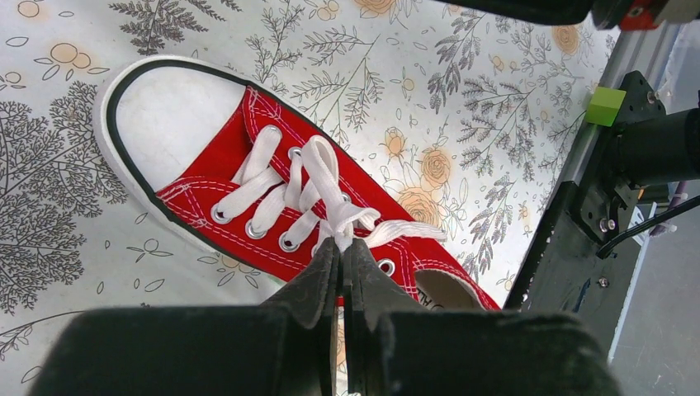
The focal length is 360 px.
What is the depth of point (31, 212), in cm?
16.5
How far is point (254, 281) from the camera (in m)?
0.204
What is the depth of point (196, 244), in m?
0.193
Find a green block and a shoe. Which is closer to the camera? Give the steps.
Green block: pixel (606, 101), depth ≈ 34.3 cm
Shoe: pixel (229, 165), depth ≈ 16.5 cm
Depths: 16.5 < 34.3
Closer to the camera: shoe
